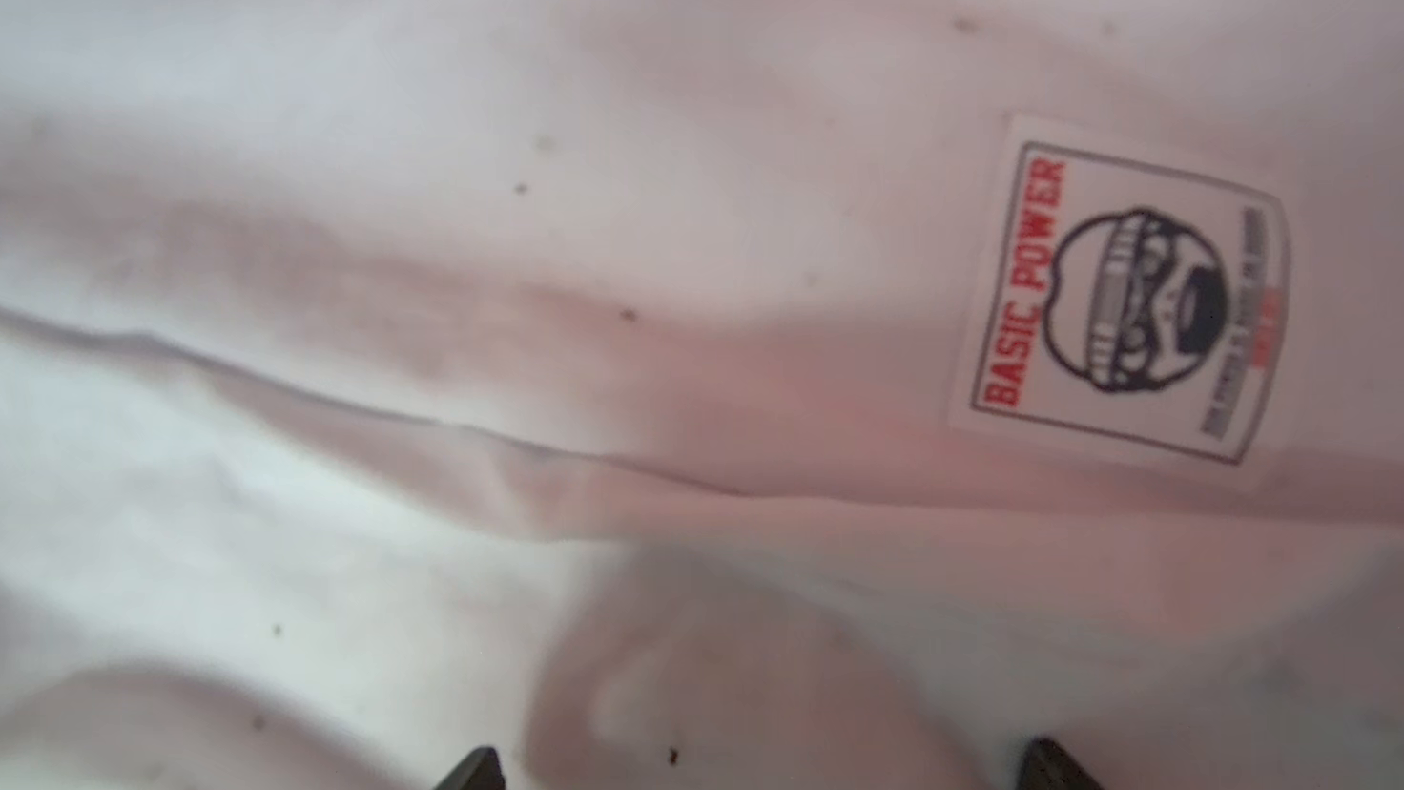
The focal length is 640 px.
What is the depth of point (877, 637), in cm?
9.6
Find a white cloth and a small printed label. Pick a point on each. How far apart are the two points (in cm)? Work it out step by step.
White cloth: at (416, 219), depth ≈ 9.6 cm
Small printed label: at (1128, 310), depth ≈ 9.1 cm
Difference in the image plane ≈ 10.5 cm
Depth difference = 9.6 − 9.1 = 0.5 cm
Distance = √(difference in the image plane² + depth difference²) = √(10.5² + 0.5²) = 10.5 cm
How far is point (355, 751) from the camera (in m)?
0.101
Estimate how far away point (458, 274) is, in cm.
9.6
